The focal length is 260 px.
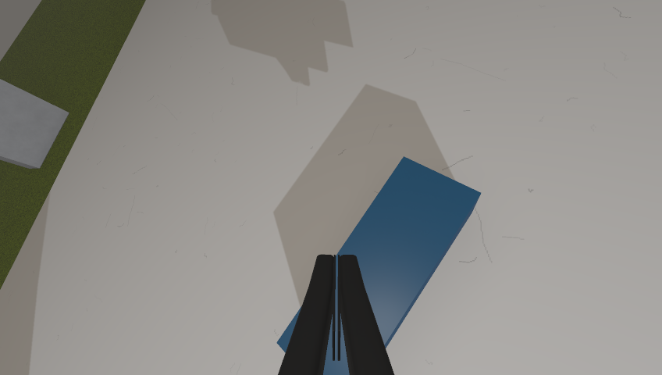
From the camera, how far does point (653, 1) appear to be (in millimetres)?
193

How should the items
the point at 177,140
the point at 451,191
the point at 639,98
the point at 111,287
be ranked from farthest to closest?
the point at 177,140 > the point at 111,287 > the point at 639,98 > the point at 451,191

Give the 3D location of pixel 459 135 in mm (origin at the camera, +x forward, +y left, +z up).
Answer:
(208, -102, 41)

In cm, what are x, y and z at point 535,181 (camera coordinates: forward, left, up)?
(17.9, -13.9, 0.4)

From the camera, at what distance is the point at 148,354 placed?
0.780 ft

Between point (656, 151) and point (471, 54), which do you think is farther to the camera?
point (471, 54)

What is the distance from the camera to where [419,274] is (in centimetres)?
14.4

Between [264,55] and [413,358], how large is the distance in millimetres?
347

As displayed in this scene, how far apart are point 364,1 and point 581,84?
229mm

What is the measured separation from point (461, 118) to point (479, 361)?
17.0 centimetres

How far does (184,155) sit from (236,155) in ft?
0.261

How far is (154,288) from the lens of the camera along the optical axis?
262mm

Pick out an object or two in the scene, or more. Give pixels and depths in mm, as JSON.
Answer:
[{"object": "block", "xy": [400, 248], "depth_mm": 152}]

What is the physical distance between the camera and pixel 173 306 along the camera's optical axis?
246mm

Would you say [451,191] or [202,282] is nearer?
[451,191]

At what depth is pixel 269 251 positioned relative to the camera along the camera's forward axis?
0.231 meters

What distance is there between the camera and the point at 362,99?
25.4 cm

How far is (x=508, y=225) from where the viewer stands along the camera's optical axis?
0.176m
